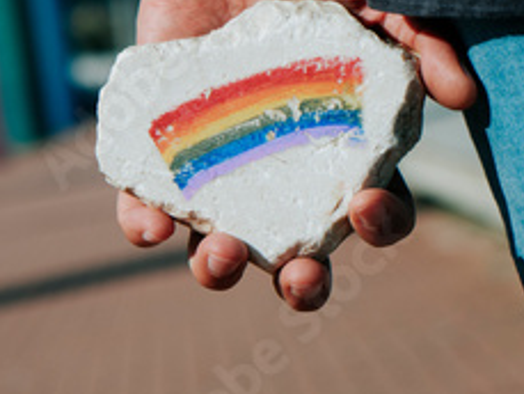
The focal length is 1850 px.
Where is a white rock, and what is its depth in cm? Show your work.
Pixel: (262, 124)
Edge pixels: (97, 147), (422, 104)
Apparent span = √((422 - 97)² + (147 - 104)²) = 328 px
Actual span ≈ 13.5 cm
Depth = focal length × actual span / apparent span = 1850 × 13.5 / 328 = 76.1 cm
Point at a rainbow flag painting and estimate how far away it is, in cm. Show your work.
Pixel: (259, 117)
Edge pixels: (161, 154), (360, 83)
Apparent span = √((360 - 161)² + (154 - 83)²) = 211 px
Actual span ≈ 8.7 cm
Depth = focal length × actual span / apparent span = 1850 × 8.7 / 211 = 76.3 cm
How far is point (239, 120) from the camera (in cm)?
76.6
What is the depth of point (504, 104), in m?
0.655
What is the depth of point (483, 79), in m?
0.665
